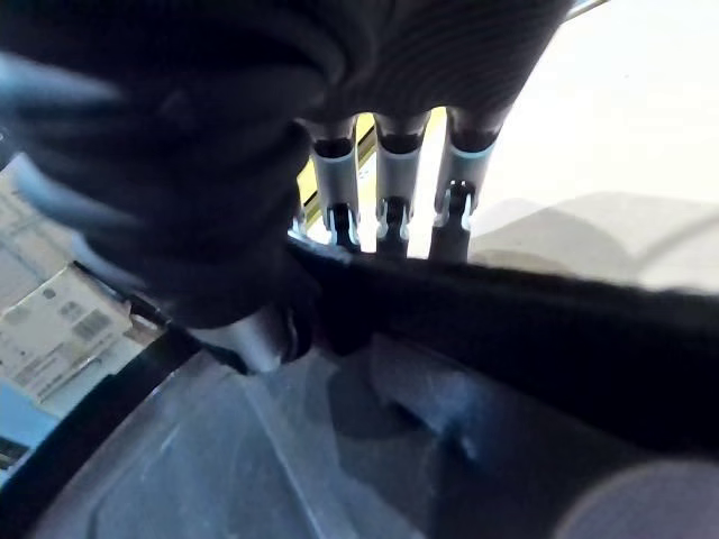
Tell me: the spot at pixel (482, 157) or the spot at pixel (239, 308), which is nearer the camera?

the spot at pixel (239, 308)

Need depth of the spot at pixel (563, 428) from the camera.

roughly 10.2 cm

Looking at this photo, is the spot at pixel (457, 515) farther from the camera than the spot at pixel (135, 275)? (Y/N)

Y

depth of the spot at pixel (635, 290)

roughly 7.1 cm

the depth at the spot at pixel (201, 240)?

roughly 7.6 cm

